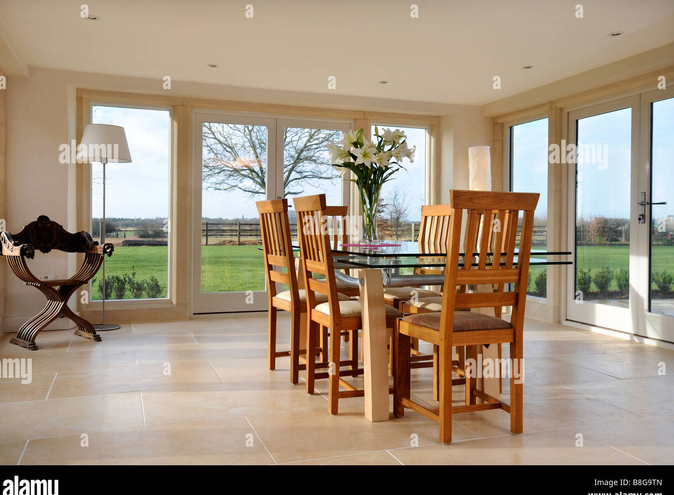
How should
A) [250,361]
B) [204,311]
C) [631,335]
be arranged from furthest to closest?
[204,311] → [631,335] → [250,361]

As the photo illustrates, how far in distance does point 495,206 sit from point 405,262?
1.67ft

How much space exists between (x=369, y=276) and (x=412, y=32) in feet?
7.19

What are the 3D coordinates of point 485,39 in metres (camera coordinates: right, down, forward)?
(1.09, -1.53, 4.25)

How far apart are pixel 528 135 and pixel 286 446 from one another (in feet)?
16.2

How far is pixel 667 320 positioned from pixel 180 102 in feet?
15.8

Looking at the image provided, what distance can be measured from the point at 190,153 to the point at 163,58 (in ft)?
4.02

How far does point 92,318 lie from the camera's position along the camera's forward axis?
5.49 m

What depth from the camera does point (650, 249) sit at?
4.75 meters

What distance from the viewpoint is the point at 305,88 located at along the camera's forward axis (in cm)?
582

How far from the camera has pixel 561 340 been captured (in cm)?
492

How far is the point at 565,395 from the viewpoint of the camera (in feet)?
10.7

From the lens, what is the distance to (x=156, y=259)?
5.83 m

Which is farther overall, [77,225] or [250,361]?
[77,225]

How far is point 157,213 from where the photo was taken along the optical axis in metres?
5.81

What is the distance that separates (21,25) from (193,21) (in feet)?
3.98

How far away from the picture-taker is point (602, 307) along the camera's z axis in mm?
5288

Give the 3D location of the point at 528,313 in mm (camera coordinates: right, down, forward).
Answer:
(2040, 708, 6147)

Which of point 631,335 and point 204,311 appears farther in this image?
point 204,311

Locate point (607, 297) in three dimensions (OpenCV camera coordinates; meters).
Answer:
(2.46, 0.45, 5.25)

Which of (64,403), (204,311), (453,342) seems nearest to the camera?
(453,342)

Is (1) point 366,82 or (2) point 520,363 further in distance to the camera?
(1) point 366,82

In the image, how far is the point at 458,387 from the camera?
3464 millimetres
